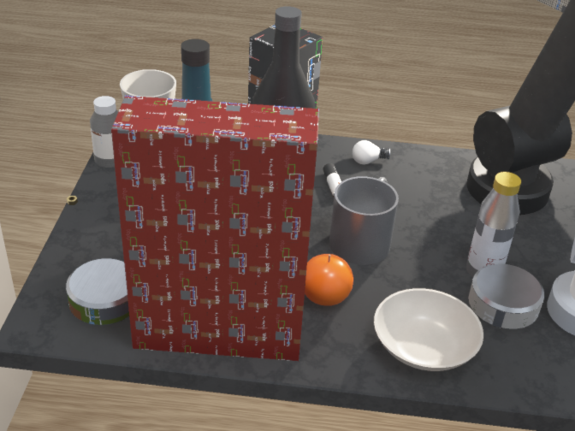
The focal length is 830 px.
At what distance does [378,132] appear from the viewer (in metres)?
2.571

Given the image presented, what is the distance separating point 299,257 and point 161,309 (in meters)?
0.169

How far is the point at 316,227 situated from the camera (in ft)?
3.659

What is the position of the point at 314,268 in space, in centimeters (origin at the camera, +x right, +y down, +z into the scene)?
(3.2, 6.2, 97.2)

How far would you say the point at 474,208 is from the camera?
1167 millimetres

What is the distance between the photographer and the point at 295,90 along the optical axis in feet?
3.206

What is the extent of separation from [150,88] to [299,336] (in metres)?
0.520

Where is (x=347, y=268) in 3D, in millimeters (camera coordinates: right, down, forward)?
(71, 63, 979)

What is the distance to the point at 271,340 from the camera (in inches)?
35.80

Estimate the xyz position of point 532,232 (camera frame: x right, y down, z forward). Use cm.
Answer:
(33.4, 2.3, 113.1)

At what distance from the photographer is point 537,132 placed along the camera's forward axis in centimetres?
108.5

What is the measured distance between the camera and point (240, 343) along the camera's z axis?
0.915m

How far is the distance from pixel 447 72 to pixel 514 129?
1.873 m

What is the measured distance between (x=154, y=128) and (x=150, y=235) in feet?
0.407

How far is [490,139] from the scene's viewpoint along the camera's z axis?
1.128 metres

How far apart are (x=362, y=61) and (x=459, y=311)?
2074 mm

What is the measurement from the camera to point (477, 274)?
39.63 inches

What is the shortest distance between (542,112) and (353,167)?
292 millimetres
